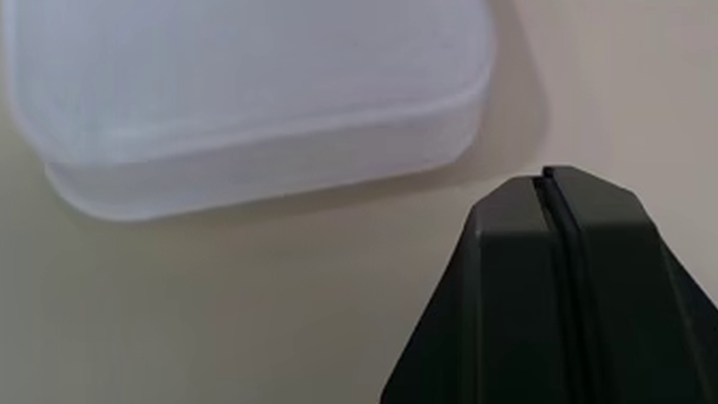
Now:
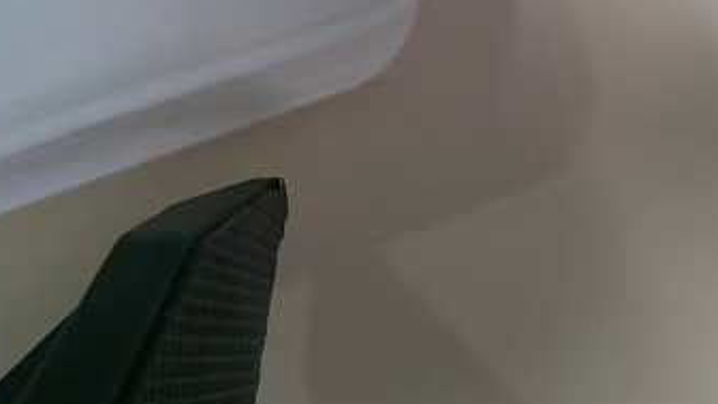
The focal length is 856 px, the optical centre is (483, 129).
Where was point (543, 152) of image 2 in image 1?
hidden
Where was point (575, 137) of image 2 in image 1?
hidden
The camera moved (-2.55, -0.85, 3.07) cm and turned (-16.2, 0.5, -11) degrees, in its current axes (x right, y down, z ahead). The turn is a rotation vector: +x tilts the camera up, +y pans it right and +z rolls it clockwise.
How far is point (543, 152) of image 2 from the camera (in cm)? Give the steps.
In image 1: hidden, so can't triangulate
Depth by eye ≈ 12.4 cm
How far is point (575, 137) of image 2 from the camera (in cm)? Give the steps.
In image 1: hidden, so can't triangulate
Depth by eye ≈ 12.5 cm
